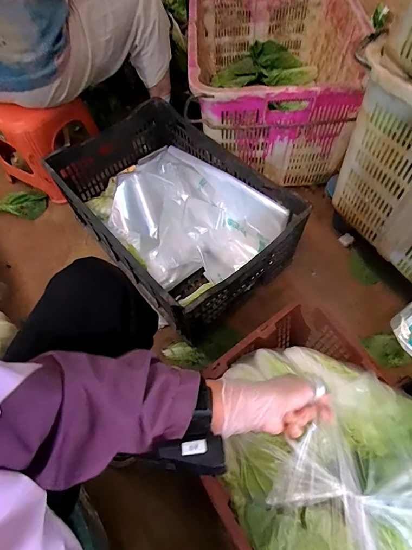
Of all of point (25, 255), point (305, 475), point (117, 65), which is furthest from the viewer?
point (117, 65)

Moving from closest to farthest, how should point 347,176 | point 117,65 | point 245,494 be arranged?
1. point 245,494
2. point 347,176
3. point 117,65

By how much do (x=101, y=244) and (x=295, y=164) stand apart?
633 mm

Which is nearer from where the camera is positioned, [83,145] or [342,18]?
[83,145]

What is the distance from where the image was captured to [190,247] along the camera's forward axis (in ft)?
2.821

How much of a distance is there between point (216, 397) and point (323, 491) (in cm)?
17.1

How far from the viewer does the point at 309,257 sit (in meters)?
0.924

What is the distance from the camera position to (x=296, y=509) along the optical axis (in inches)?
14.79

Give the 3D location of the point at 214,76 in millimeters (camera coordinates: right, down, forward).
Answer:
(37, -827, 1335)

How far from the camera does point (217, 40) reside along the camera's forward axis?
129.0 cm

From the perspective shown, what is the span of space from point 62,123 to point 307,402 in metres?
1.002

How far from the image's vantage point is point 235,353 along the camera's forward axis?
1.908 ft

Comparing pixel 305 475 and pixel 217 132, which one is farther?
pixel 217 132

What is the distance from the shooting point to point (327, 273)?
90.5 cm

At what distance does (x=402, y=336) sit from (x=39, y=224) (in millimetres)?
1028

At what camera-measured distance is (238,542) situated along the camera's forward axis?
0.435 m

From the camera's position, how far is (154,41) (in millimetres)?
1013

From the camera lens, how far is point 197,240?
0.866 m

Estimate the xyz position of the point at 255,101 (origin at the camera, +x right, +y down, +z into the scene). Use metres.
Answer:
(0.119, -0.420, 0.778)

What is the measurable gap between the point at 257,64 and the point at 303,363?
3.624 ft

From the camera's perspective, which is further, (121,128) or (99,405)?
(121,128)

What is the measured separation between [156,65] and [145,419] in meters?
1.116

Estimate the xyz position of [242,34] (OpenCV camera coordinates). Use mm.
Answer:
(142, -949, 1266)
